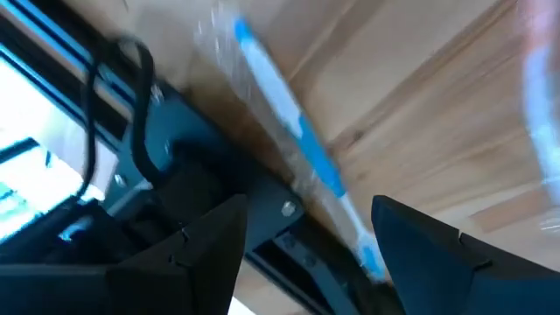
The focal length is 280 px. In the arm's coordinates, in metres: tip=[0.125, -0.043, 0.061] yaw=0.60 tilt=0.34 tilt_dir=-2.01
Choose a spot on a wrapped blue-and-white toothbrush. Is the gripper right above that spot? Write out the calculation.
Wrapped blue-and-white toothbrush: at (297, 131)
Spot straight below the gripper: (333, 139)
Offset right in the image ≈ -0.020 m
Offset up in the image ≈ 0.004 m
Image right, in the arm's axes = (cos(yaw), sin(yaw)) = (cos(0.60), sin(0.60)) = (0.825, 0.565)
Image up, in the arm's axes = (-sin(yaw), cos(yaw)) = (-0.565, 0.825)
Move = offset right * image right + offset up * image up = -0.020 * (0.825, 0.565) + 0.004 * (-0.565, 0.825) = (-0.019, -0.008) m
New position = tip + move = (0.125, -0.043) + (-0.019, -0.008) = (0.106, -0.051) m
Distance to move = sqrt((-0.019)^2 + (-0.008)^2) = 0.021 m
Lined up (within 0.02 m)? 0.021 >= 0.02, so no
